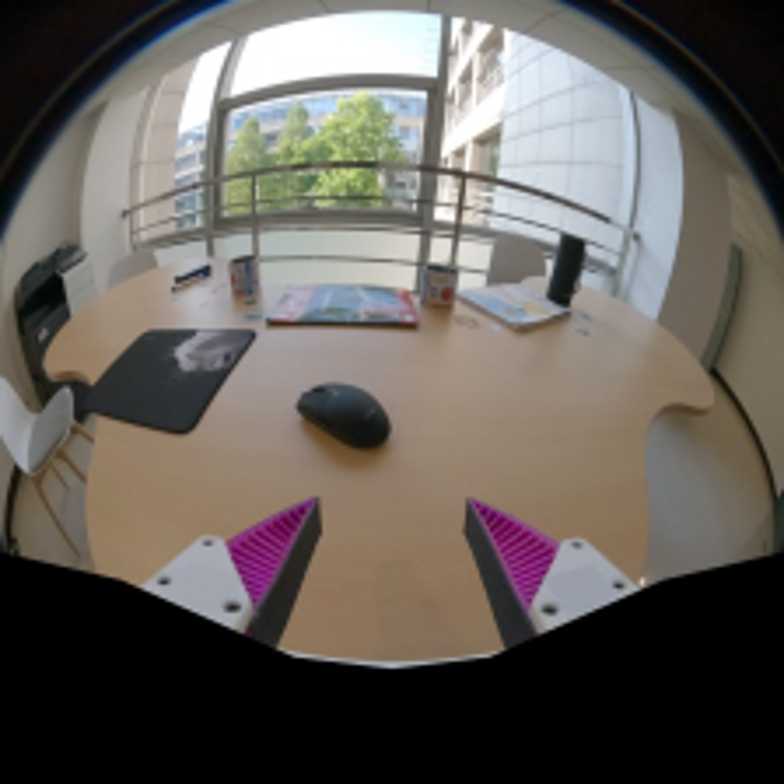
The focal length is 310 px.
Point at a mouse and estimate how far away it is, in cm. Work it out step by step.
Position in the image: (351, 414)
Opposite edges: (333, 437), (357, 390)
Size in the image = sqrt((357 - 333)**2 + (437 - 390)**2) = 53 px
True size ~ 5.5 cm
Depth = focal length * true size / size in the image = 310 * 5.5 / 53 = 32.2 cm
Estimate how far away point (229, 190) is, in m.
1.557
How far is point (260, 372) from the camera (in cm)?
40.1
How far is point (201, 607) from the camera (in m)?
0.054
